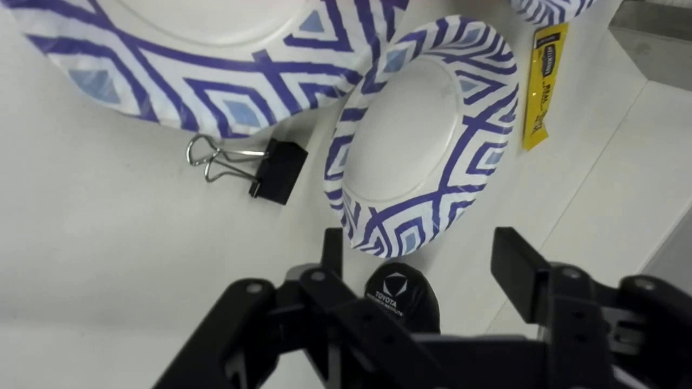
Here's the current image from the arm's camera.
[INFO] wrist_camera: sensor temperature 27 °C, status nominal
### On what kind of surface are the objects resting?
A flat, white surface

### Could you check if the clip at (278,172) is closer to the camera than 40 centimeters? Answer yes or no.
Yes

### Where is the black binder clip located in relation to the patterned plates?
Next to the plates

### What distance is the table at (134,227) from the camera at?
18.8 centimeters

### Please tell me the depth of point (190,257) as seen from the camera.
21.4 centimeters

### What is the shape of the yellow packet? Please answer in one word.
Rectangular

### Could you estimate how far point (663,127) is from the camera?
46.5 centimeters

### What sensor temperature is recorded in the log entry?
The recorded sensor temperature is 27 °C.

